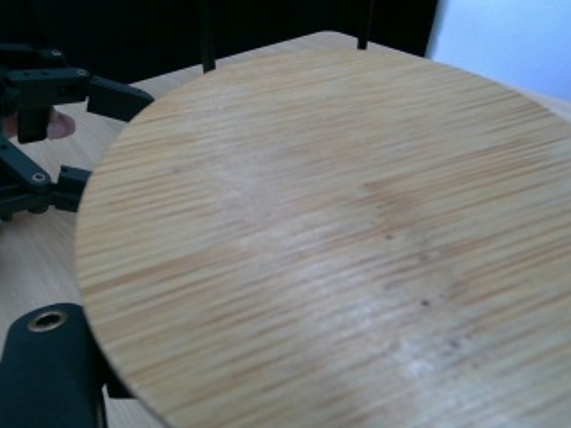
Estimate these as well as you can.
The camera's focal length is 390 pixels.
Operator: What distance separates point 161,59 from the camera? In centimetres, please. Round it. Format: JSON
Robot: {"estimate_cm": 127}
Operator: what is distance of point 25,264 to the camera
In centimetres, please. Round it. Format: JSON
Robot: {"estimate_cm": 25}
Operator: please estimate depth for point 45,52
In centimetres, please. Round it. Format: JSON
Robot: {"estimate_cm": 24}
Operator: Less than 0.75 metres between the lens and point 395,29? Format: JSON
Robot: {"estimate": false}
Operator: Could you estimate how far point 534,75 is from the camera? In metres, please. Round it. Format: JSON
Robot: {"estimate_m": 1.57}
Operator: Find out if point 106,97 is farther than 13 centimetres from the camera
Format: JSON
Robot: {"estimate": true}
